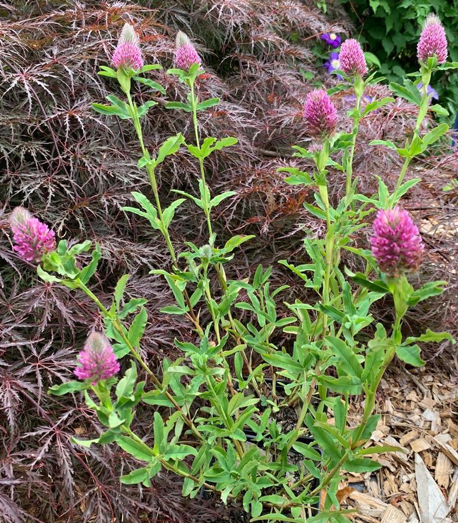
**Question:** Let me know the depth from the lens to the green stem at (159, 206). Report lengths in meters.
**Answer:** 0.75 m.

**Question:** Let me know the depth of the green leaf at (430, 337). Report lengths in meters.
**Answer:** 0.57 m.

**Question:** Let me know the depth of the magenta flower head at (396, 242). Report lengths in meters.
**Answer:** 0.56 m.

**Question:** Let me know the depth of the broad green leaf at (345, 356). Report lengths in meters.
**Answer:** 0.65 m.

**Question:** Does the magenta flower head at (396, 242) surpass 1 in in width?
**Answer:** Yes.

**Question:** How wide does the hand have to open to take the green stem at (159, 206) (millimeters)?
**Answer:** 4 mm.

